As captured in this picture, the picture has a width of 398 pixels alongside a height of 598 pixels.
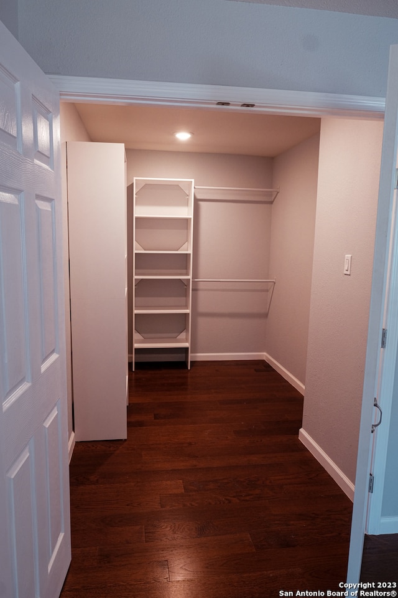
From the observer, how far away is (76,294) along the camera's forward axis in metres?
2.67

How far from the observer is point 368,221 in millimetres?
2105

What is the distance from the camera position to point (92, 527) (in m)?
1.98

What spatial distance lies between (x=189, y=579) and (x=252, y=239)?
3627 mm

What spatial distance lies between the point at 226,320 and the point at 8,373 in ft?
12.5

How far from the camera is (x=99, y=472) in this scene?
246 centimetres

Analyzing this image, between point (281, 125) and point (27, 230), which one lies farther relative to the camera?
point (281, 125)

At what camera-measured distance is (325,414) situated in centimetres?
255

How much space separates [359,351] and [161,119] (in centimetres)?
230

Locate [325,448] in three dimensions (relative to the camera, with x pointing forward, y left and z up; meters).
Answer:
(2.56, -0.82, -0.97)

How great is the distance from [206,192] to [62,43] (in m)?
3.10

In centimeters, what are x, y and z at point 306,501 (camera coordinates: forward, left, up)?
(221, -60, -113)

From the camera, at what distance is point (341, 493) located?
2299 millimetres

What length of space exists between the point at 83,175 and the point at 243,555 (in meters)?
2.34

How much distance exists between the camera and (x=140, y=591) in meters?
1.61

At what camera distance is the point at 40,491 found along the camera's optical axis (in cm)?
131

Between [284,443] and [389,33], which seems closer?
[389,33]

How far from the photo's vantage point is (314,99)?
166cm

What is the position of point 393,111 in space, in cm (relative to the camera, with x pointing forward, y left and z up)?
(122, -60, 58)

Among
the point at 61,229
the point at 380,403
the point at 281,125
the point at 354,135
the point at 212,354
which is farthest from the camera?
the point at 212,354

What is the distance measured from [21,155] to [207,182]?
358 cm

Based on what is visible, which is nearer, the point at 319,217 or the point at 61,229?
the point at 61,229

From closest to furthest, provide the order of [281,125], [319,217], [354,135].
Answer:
[354,135]
[319,217]
[281,125]
